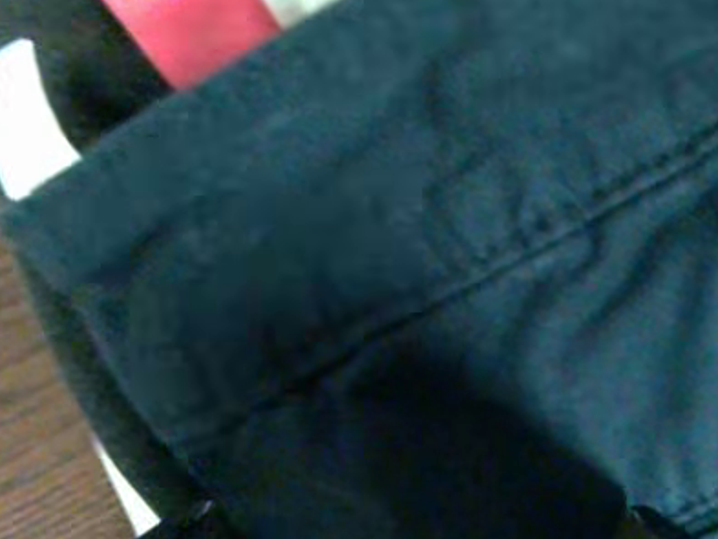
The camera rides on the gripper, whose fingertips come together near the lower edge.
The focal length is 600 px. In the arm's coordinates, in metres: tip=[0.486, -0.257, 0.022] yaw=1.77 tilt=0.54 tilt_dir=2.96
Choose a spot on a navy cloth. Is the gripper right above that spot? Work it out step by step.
Navy cloth: pixel (541, 256)
Where the gripper would land: (415, 535)
Gap right in the image ≈ 0.015 m
Gap up in the image ≈ 0.043 m
Image right, in the arm's axes = (cos(yaw), sin(yaw)) = (cos(1.77), sin(1.77)) = (-0.198, 0.980)
Image up, in the arm's axes = (-sin(yaw), cos(yaw)) = (-0.980, -0.198)
Move = gap right × image right + gap up × image up = 0.015 × (-0.198, 0.980) + 0.043 × (-0.980, -0.198) = (-0.045, 0.006) m
Goal = tip + move = (0.486, -0.257) + (-0.045, 0.006) = (0.441, -0.251) m
Distance to move = √((-0.045)² + 0.006²) = 0.045 m
Lined up (within 0.02 m)? 0.045 ≥ 0.02, so no
